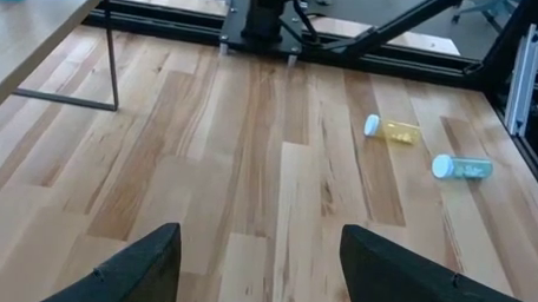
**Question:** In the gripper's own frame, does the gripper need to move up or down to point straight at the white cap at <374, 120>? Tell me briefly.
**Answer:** Shift down.

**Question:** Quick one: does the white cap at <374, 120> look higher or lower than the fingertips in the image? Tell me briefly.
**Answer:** In the image, the white cap at <374, 120> appears higher than the fingertips.

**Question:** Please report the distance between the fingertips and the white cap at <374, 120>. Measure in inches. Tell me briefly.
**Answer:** About 16.1 in.

